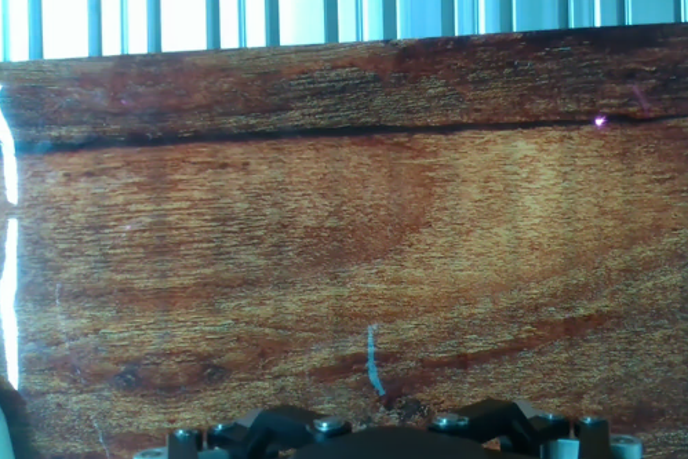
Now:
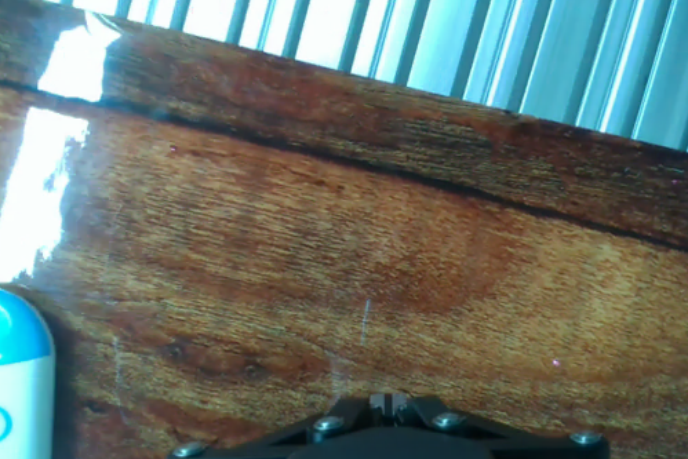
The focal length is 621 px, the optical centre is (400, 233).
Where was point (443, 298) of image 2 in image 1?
[380, 242]
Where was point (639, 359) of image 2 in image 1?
[586, 241]
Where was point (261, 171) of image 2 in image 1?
[161, 172]
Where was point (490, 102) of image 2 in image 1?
[366, 37]
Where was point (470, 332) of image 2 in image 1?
[417, 267]
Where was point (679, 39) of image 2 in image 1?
out of view
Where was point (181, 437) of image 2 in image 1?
out of view
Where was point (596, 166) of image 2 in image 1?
[486, 68]
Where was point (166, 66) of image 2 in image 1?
[36, 97]
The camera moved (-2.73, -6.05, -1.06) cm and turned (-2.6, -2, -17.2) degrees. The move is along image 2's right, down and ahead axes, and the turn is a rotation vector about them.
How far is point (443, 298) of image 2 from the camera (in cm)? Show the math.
Match in image 1: (380, 242)
Lens distortion: small
With the camera's turn undone = (380, 242) rotated by (2.6, 2, 17.2) degrees = (404, 211)
Disparity in y = 211 − 298 = -87 px
Pixels from centre = 211 − 233 = -22 px
Depth = (focal length × move down − pixels from centre × move ahead) ÷ disparity = (621 × (-6.05) − (-22) × (-1.06)) ÷ (-87) = (-3757.05 − 23.32) ÷ (-87) = -3780.37 ÷ (-87) = 43.5 cm
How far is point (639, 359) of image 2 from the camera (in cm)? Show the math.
Match in image 1: (586, 241)
Lens distortion: small
With the camera's turn undone = (586, 241) rotated by (2.6, 2, 17.2) degrees = (603, 272)
Disparity in y = 272 − 359 = -87 px
Pixels from centre = 272 − 233 = 39 px
Depth = (focal length × move down − pixels from centre × move ahead) ÷ disparity = (621 × (-6.05) − 39 × (-1.06)) ÷ (-87) = (-3757.05 − (-41.34)) ÷ (-87) = -3715.71 ÷ (-87) = 42.7 cm
